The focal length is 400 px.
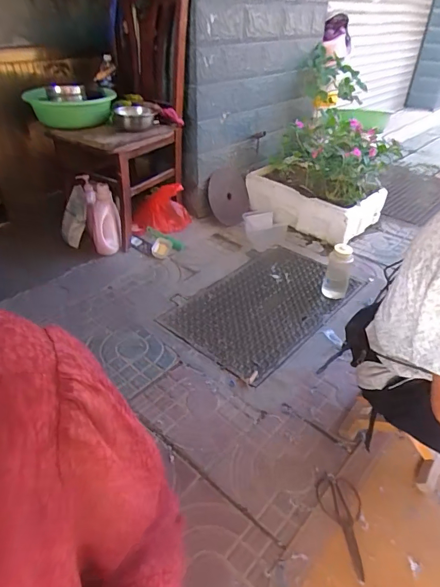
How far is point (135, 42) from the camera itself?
4.983ft

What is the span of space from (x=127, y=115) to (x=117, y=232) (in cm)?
43.2

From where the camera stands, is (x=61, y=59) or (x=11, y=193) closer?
(x=61, y=59)

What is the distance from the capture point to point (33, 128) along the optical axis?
1440mm

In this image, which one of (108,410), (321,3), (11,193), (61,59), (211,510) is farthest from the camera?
(321,3)

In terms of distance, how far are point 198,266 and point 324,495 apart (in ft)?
3.31

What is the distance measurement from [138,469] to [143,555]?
0.286 ft

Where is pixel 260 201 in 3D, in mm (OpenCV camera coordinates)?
(194, -434, 1900)

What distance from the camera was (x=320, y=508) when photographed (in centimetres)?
90.0

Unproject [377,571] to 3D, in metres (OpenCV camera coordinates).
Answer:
(0.315, 0.556, 0.802)

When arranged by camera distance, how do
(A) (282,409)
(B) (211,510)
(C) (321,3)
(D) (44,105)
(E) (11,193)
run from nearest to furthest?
(B) (211,510), (A) (282,409), (D) (44,105), (E) (11,193), (C) (321,3)

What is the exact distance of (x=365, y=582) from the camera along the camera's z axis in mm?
790

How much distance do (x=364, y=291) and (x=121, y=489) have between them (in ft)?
4.79

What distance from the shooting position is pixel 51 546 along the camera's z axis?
21.6cm

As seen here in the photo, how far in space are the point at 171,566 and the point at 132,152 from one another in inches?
53.01

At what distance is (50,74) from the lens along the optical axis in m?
1.48

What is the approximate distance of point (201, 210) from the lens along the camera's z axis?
1932mm

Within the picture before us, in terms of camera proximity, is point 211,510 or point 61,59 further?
point 61,59

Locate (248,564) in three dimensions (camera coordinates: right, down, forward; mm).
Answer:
(56, 539, 799)

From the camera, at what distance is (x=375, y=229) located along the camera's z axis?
2024 mm

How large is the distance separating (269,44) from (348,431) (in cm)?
162.1

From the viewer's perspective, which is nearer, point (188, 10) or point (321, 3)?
point (188, 10)

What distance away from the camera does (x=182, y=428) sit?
3.457ft
